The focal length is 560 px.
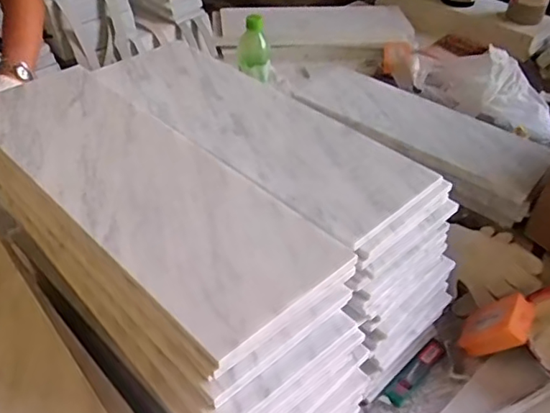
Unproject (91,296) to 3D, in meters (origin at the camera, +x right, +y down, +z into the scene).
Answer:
(-0.175, 0.085, 0.535)

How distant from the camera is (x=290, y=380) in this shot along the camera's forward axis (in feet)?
1.518

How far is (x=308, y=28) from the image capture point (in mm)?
1435

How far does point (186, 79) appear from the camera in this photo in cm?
76.4

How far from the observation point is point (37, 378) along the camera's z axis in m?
0.497

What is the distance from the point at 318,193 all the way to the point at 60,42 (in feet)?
5.617

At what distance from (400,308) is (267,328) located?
0.860 ft

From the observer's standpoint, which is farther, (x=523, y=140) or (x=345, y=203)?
(x=523, y=140)

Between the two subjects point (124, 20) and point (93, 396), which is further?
point (124, 20)

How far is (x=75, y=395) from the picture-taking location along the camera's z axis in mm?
488

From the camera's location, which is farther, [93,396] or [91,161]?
[91,161]

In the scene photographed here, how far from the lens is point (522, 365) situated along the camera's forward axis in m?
0.712

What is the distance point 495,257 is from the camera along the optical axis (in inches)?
32.39

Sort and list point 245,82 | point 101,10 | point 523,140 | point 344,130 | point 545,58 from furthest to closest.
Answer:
point 101,10 → point 545,58 → point 523,140 → point 245,82 → point 344,130

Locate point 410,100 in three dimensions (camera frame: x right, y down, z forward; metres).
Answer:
(0.254, -0.199, 1.057)

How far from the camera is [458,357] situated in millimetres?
732

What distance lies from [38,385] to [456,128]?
2.598 feet

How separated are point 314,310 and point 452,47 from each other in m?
1.184

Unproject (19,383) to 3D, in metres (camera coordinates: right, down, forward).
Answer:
(-0.224, 0.156, 0.493)

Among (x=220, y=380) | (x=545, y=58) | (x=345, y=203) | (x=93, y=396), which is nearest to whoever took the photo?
(x=220, y=380)

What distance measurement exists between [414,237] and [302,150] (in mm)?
160

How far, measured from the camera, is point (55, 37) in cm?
197.1

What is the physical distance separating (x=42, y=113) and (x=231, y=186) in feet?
0.826
